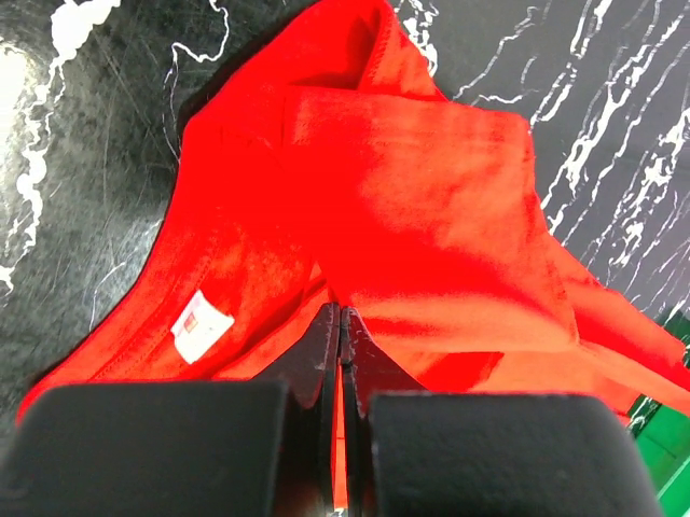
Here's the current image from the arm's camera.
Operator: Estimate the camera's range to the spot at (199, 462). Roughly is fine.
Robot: Approximately 30 millimetres.
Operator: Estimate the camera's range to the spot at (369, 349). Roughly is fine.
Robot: Approximately 100 millimetres.
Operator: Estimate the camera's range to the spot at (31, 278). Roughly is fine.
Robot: Approximately 167 millimetres.
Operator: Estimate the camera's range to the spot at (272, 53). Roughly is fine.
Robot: Approximately 172 millimetres.
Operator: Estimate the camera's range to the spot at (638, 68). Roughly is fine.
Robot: Approximately 285 millimetres.
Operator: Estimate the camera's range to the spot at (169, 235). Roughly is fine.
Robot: Approximately 184 millimetres.
